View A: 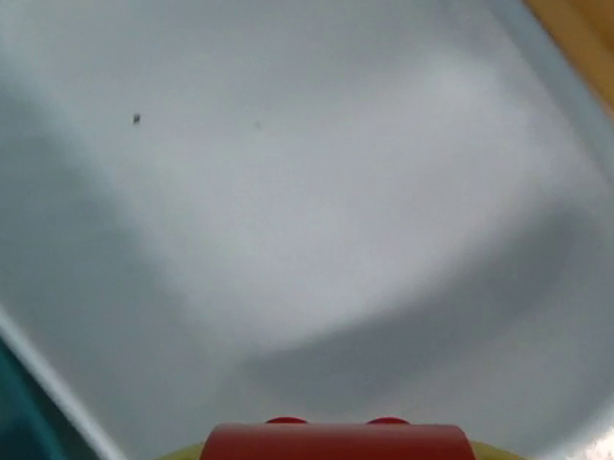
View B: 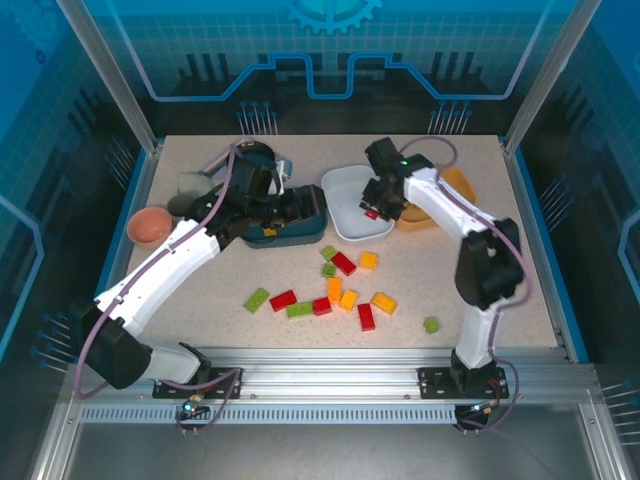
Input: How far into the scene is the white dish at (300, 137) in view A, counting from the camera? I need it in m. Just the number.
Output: 0.200
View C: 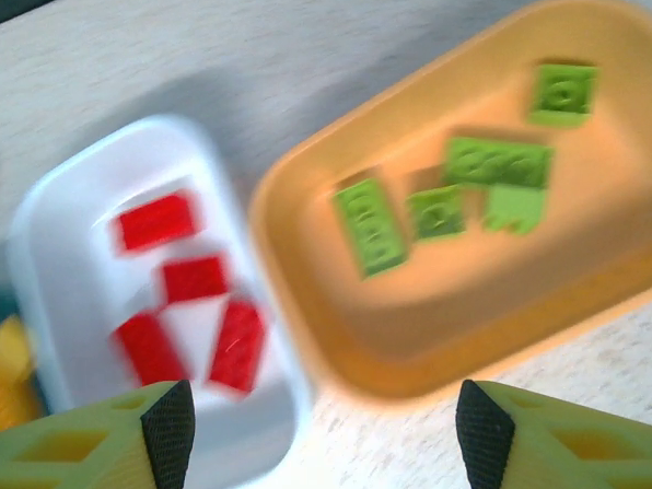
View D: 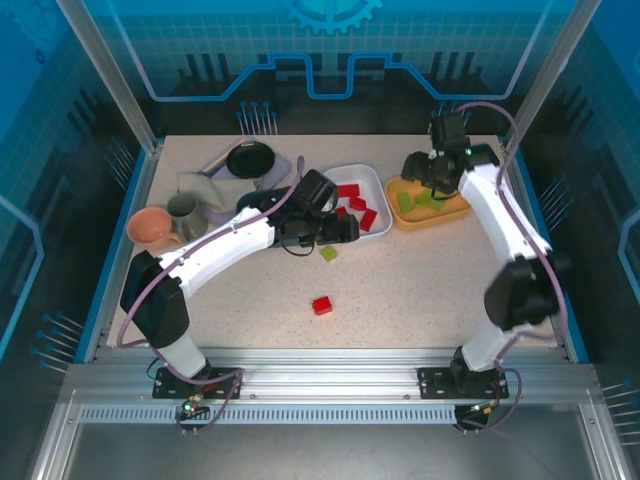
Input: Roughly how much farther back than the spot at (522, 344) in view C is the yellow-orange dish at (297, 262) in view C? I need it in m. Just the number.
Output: 0.068
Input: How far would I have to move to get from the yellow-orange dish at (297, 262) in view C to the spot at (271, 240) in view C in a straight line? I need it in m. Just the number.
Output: 0.034
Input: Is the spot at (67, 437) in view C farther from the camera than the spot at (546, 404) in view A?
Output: No.
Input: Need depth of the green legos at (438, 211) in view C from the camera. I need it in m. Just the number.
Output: 0.275
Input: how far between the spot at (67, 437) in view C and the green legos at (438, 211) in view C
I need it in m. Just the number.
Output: 0.241
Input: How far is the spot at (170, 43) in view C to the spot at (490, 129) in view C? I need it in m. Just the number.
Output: 0.273
